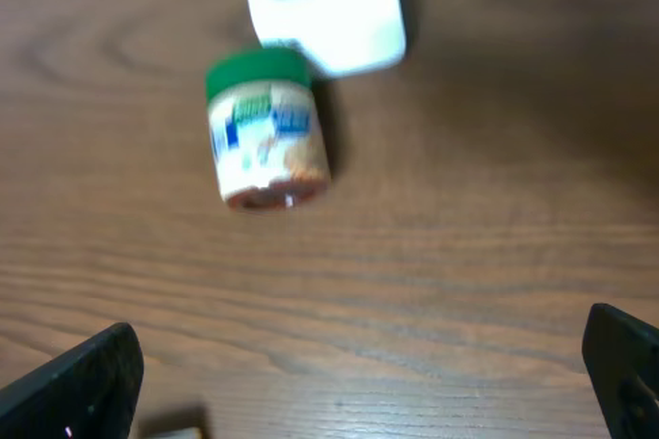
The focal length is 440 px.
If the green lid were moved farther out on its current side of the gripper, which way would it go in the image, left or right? left
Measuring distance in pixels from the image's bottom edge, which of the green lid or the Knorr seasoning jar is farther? the green lid
